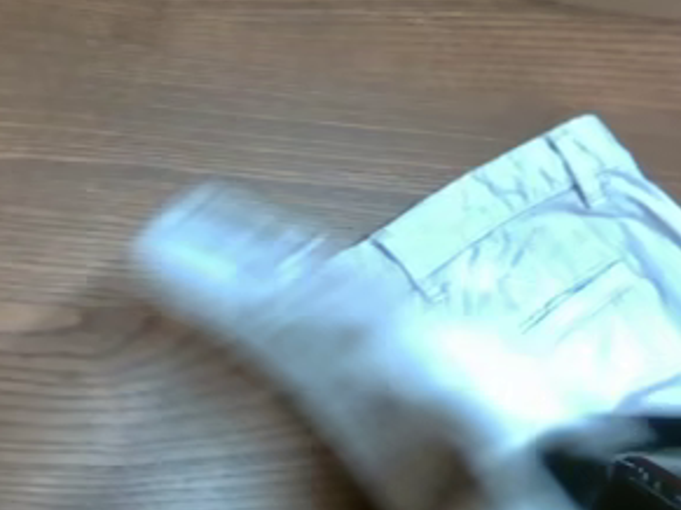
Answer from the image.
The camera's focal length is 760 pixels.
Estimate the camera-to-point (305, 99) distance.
48.8 cm
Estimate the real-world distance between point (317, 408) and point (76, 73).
24.7 cm
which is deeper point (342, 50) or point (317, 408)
point (342, 50)
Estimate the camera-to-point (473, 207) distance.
50.0 cm
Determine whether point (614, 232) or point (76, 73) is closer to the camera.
point (76, 73)
